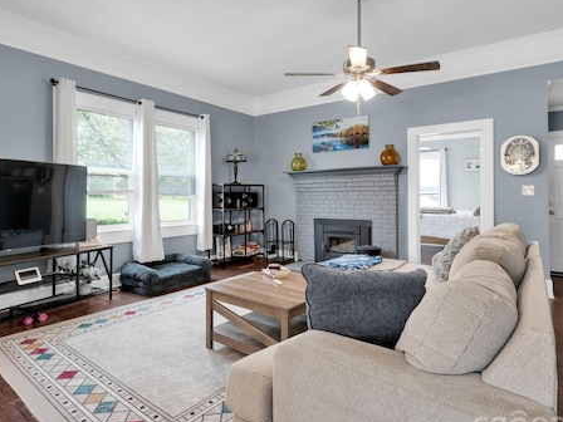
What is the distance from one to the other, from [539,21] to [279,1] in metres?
2.67

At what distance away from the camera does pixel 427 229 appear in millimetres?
6674

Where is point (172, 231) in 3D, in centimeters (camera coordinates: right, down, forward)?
(-156, 29, 528)

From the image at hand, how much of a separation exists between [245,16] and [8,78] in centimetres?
243

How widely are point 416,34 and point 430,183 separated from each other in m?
5.62

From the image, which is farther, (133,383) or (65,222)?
(65,222)

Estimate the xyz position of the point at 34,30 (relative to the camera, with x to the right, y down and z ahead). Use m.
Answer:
(-2.53, -1.86, 3.68)

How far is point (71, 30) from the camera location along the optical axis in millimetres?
3799

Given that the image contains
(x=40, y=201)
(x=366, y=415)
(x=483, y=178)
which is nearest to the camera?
(x=366, y=415)

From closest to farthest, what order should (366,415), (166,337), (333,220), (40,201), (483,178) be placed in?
(366,415)
(166,337)
(40,201)
(483,178)
(333,220)

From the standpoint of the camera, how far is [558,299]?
4021mm

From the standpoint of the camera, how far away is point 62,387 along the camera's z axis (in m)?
2.23

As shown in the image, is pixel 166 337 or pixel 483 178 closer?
pixel 166 337

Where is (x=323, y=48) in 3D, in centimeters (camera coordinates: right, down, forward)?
(50, -193, 415)

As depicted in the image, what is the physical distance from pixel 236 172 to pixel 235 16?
2.97 metres

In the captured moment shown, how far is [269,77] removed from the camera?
5225mm

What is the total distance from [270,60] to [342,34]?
3.70ft

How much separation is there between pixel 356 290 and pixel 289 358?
1.14ft

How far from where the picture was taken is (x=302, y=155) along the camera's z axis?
5.94m

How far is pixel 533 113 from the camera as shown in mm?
3980

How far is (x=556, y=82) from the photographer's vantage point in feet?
12.9

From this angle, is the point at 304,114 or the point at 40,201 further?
the point at 304,114

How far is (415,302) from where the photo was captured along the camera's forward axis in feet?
4.42
